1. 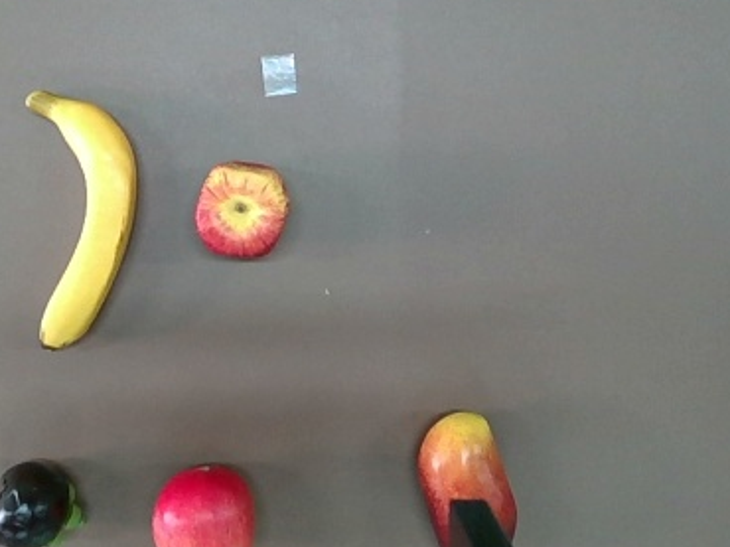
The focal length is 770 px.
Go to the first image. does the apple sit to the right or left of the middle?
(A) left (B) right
(A)
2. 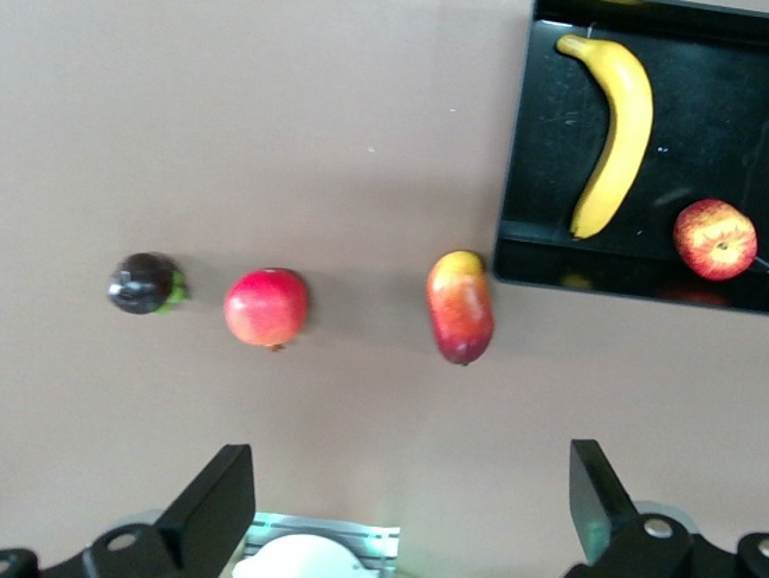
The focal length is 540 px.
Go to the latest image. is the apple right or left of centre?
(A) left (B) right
(B)
